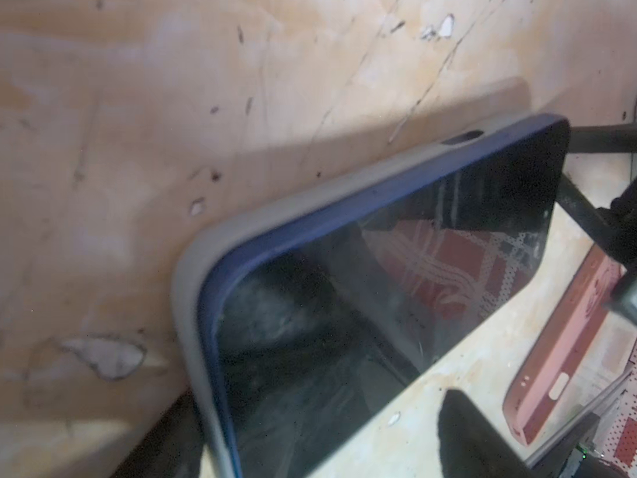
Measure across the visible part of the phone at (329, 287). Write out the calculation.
Real size ≈ 12.8 cm
Edges: (197, 404), (524, 117)
Apparent size = sqrt((524 - 197)^2 + (404 - 117)^2) = 435 px
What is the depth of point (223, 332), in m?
0.076
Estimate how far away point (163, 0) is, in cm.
6.9
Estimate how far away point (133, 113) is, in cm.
7.1
